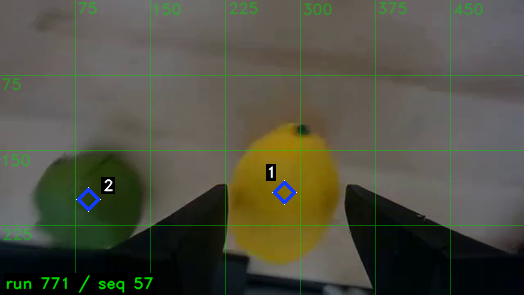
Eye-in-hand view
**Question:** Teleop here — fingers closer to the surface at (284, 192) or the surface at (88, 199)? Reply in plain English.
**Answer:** The answer is the surface at (284, 192).

